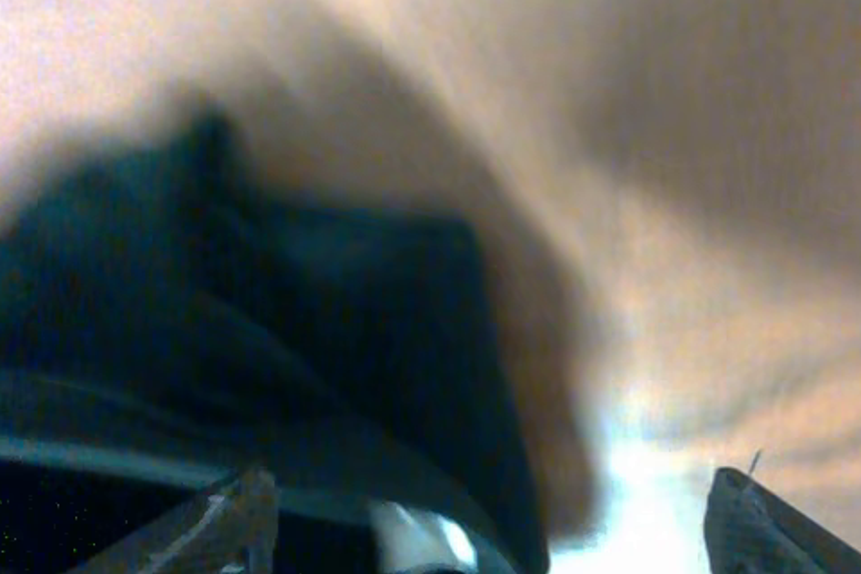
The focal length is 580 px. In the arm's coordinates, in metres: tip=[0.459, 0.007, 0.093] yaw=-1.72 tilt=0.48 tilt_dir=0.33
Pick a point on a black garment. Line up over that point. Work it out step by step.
Black garment: at (304, 379)
Spot straight below the gripper: (564, 400)
Error right in the image ≈ -0.097 m
Error up in the image ≈ 0.003 m
Image right, in the arm's axes = (cos(yaw), sin(yaw)) = (cos(-1.72), sin(-1.72)) = (-0.149, -0.989)
Image up, in the arm's axes = (-sin(yaw), cos(yaw)) = (0.989, -0.149)
Move = error right * image right + error up * image up = -0.097 * (-0.149, -0.989) + 0.003 * (0.989, -0.149) = (0.017, 0.095) m
New position = tip + move = (0.459, 0.007) + (0.017, 0.095) = (0.476, 0.102) m
Distance to move = sqrt(0.017^2 + 0.095^2) = 0.097 m
Lined up before moving (within 0.02 m)? 0.097 >= 0.02, so no
